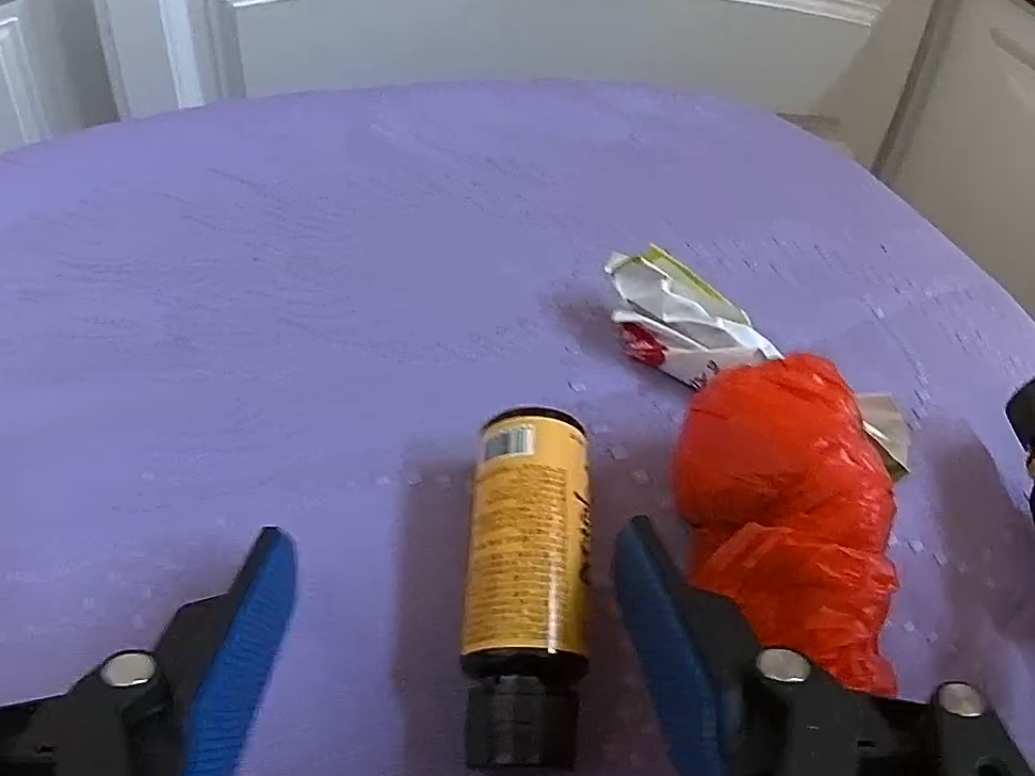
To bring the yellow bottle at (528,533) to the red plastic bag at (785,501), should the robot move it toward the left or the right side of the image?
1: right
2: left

1

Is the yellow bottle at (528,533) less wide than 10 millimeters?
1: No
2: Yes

1

